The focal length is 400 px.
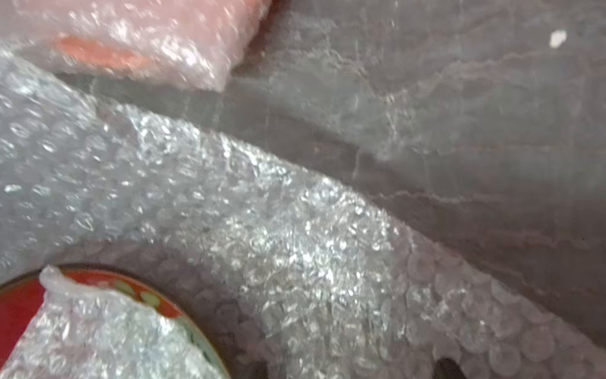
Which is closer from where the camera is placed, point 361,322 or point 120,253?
point 361,322

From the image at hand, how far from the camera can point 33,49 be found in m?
0.182

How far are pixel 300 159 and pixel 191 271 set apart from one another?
6.0 centimetres

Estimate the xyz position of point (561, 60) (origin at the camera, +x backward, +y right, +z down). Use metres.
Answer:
(-0.144, 0.102, -0.047)

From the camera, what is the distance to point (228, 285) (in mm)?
162

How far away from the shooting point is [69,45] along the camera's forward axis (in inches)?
6.94

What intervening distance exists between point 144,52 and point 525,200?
152mm

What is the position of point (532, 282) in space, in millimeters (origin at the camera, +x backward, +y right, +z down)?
(-134, 80, 30)

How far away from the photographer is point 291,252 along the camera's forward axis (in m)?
0.157

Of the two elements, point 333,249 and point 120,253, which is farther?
point 120,253

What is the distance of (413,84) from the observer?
0.159 metres

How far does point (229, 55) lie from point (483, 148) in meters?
0.103

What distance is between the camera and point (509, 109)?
0.480ft

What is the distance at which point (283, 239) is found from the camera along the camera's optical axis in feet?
0.522

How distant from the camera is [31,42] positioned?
7.01 inches

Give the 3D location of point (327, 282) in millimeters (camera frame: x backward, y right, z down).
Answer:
(-151, 10, 32)

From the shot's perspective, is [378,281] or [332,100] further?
[332,100]

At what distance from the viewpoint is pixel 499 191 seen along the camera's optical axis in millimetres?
142

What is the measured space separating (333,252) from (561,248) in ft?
0.265

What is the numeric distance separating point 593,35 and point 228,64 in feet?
0.469
